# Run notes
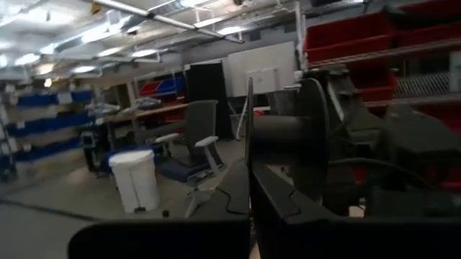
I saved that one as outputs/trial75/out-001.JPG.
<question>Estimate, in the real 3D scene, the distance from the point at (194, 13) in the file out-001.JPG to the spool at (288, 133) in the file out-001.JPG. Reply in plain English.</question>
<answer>Best guess: 5.45 meters.</answer>
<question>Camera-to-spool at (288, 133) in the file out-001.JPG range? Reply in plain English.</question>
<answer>I'd say 0.13 meters.</answer>
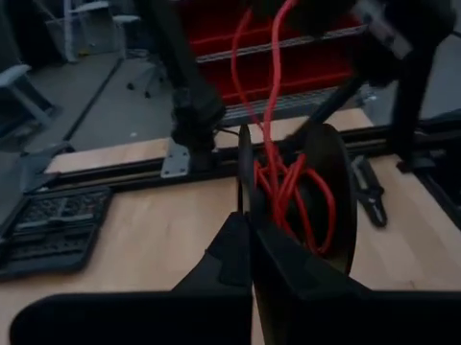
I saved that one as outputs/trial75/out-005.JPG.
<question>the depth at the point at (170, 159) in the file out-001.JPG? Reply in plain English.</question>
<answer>It's roughly 2.54 meters from the lens.</answer>
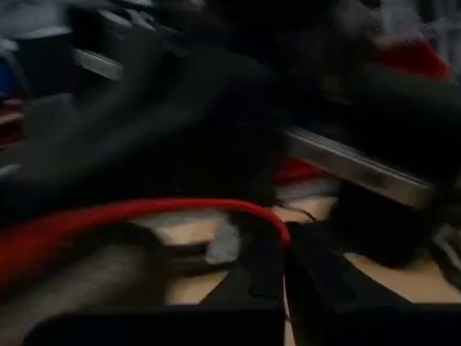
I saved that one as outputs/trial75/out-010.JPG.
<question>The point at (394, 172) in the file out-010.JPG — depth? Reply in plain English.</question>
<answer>Maybe 0.10 meters.</answer>
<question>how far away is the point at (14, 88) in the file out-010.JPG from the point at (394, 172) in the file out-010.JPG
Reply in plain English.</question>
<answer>My estimate is 4.66 meters.</answer>
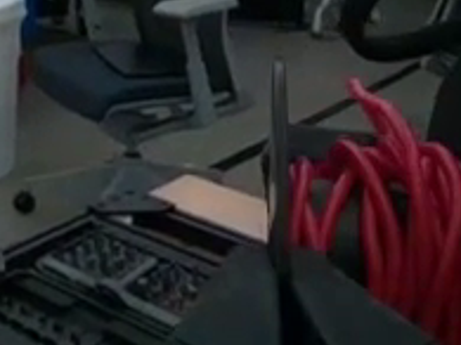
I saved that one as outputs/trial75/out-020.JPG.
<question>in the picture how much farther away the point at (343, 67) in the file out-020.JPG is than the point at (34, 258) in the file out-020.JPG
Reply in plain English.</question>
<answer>The point at (343, 67) in the file out-020.JPG is farther by 3.43 meters.</answer>
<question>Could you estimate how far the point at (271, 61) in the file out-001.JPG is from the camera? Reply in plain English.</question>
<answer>It's roughly 5.00 meters from the lens.</answer>
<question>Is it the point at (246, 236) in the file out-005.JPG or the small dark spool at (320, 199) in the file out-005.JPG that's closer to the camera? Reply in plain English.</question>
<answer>the point at (246, 236) in the file out-005.JPG</answer>
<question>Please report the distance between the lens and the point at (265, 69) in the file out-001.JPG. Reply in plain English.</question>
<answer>5.05 meters or so.</answer>
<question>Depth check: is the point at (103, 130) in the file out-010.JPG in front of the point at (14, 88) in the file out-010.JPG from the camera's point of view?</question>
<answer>yep</answer>
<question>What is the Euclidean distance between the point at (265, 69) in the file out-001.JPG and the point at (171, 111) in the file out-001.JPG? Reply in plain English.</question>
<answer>Straight line: 2.29 meters.</answer>
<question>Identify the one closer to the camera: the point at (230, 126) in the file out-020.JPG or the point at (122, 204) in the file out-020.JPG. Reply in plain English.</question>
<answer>The point at (122, 204) in the file out-020.JPG is closest.</answer>
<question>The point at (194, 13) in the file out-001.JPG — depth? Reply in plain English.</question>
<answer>It's roughly 4.90 meters from the lens.</answer>
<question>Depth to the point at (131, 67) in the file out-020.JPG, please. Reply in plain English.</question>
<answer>Roughly 2.18 meters.</answer>
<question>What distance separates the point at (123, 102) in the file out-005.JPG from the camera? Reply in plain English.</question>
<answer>About 2.96 meters from the camera.</answer>
